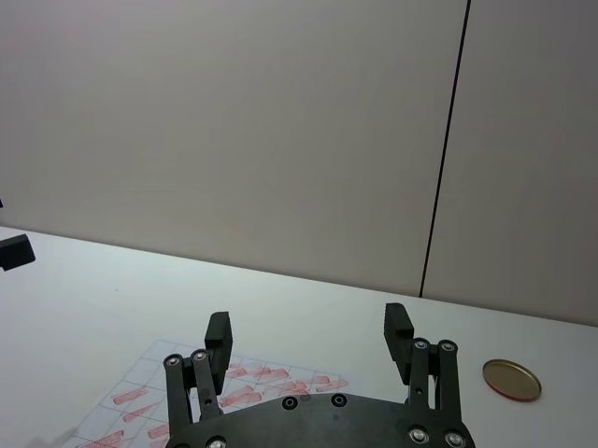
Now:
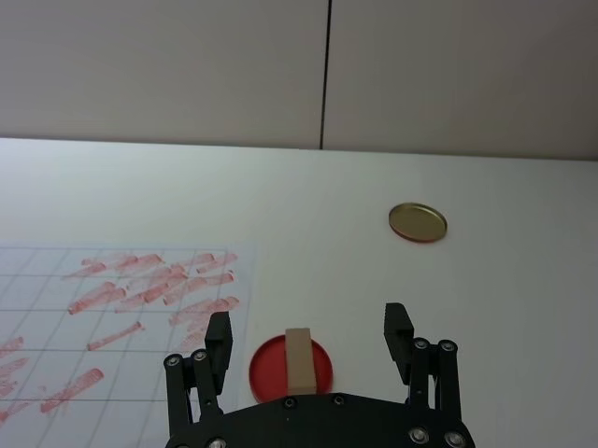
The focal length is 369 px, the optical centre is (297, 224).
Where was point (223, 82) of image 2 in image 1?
[347, 237]
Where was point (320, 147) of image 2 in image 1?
[420, 294]
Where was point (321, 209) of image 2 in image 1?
hidden
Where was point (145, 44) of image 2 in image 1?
[295, 206]
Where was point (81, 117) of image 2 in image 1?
[235, 249]
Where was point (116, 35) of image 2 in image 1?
[276, 199]
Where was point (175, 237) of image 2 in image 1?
[299, 357]
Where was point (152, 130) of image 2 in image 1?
[285, 265]
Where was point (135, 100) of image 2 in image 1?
[277, 242]
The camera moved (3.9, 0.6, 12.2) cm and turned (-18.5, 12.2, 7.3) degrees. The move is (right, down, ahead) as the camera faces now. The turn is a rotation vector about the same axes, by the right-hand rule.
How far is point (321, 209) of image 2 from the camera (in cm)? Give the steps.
Same point in image 1: hidden, so can't triangulate
Estimated depth ≈ 44.2 cm
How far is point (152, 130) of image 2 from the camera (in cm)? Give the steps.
Same point in image 1: (285, 265)
Lens distortion: small
Without the rotation = (285, 265) rotated by (18.5, -12.2, -7.3) degrees = (201, 150)
Shift in x = 201 − 152 = 49 px
Pixels from centre = 201 − 297 = -96 px
Depth = (focal length × move right − pixels from centre × move ahead) / shift = (369 × 3.9 − (-96) × 12.2) / 49 = (1439.1 − (-1171.2)) / 49 = 2610.3 / 49 = 53.3 cm
